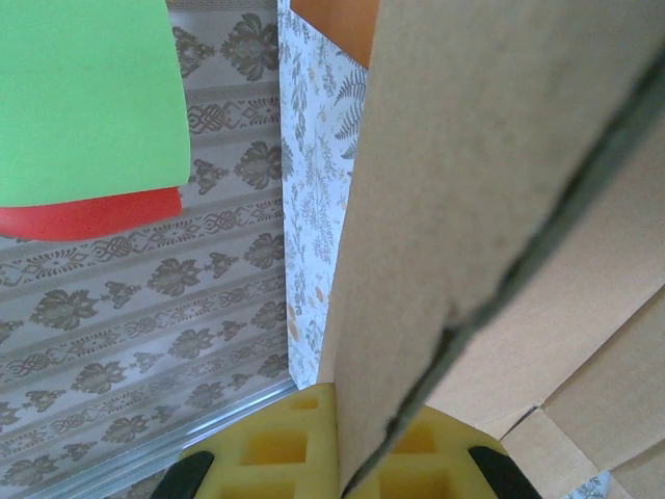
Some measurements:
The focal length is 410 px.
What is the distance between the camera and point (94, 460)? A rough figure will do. 67 cm from the camera.
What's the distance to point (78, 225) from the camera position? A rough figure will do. It's about 22 cm away.
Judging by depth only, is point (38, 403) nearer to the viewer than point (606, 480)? no
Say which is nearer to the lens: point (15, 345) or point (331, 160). It looks like point (331, 160) is nearer.
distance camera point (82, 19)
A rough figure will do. 10 cm.
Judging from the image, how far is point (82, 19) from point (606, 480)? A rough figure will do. Looks like 31 cm.
